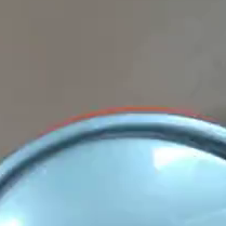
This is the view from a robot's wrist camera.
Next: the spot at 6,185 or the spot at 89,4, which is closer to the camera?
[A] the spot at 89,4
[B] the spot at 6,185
B
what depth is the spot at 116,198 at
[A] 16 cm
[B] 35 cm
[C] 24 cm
A
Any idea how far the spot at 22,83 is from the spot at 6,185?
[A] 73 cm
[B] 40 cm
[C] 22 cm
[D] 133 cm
C
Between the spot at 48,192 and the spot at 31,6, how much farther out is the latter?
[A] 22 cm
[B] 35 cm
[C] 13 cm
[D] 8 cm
A
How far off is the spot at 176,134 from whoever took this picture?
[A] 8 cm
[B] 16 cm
B
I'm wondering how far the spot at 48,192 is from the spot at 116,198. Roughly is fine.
3 cm.
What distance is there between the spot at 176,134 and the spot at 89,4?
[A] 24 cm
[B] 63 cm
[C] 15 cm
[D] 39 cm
A
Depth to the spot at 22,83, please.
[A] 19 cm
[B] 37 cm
B
